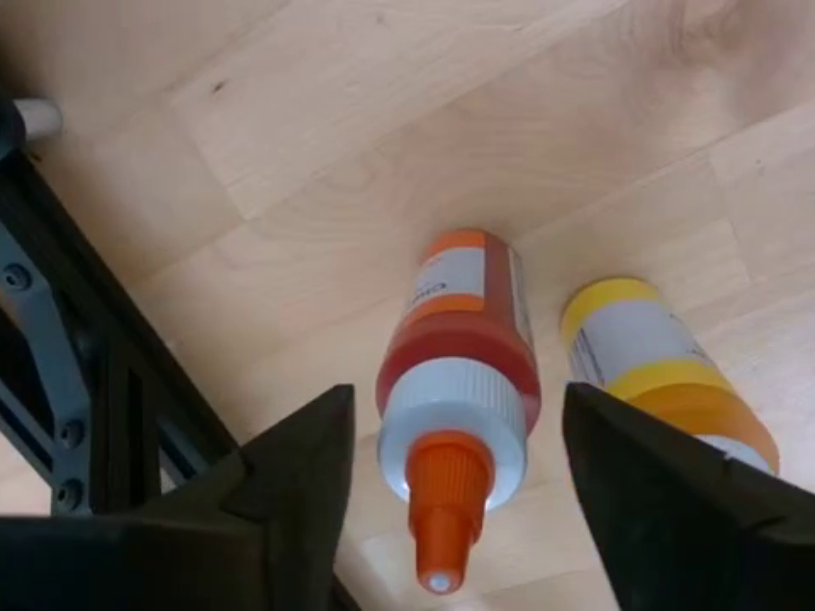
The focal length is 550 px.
Asked which side of the yellow bottle at column 657, row 377 the orange bottle at column 455, row 382 is on, which answer would be a lie, left or right?
Options: left | right
=> right
Suppose the orange bottle at column 455, row 382 stays put and the yellow bottle at column 657, row 377 is blown toward it. Would the yellow bottle at column 657, row 377 drift to the right in the photo?
Options: yes | no
=> no
